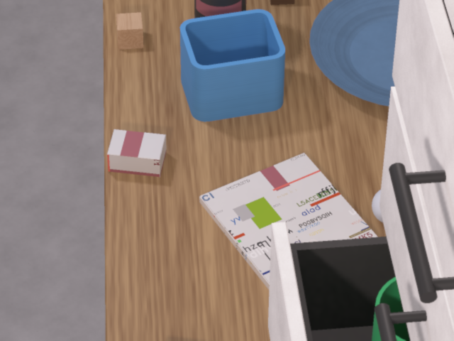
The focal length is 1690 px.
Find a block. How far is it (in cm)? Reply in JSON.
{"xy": [129, 30], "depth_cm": 214.4}
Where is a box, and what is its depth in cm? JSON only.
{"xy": [136, 153], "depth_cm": 198.7}
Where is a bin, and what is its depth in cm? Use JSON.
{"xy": [234, 78], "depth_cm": 203.0}
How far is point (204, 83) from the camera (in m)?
2.025
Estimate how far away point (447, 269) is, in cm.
111.9
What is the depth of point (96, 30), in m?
3.154
